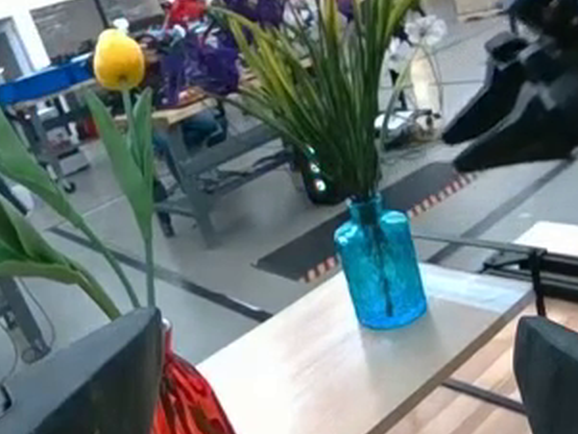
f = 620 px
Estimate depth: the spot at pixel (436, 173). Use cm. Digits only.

373.6

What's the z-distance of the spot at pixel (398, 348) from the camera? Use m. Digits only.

0.499

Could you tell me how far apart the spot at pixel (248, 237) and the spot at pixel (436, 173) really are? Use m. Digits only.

1.186

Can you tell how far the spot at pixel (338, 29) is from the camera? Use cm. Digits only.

43.5

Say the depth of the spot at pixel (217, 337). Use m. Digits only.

2.689

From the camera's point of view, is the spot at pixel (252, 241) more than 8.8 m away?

no

